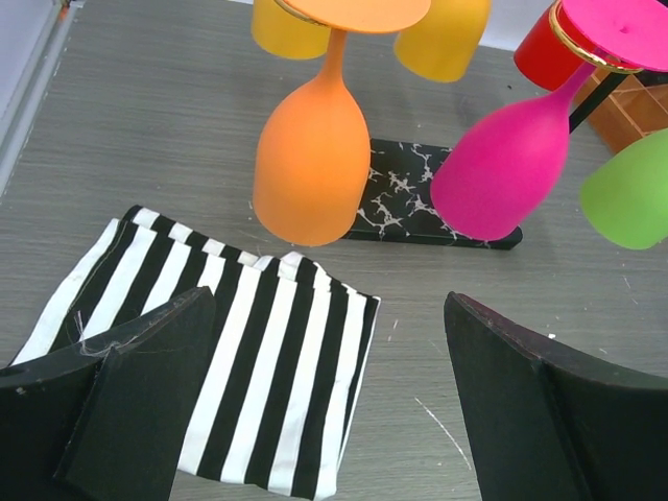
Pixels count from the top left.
Query: Please say whether the striped cloth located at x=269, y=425 lies to the right of the robot's hand.
(A) Yes
(B) No
Result: (B) No
Query: Measured only along the gripper's pointing direction, how far away from the fingertips is the striped cloth?
(A) 2.5 cm
(B) 4.9 cm
Result: (A) 2.5 cm
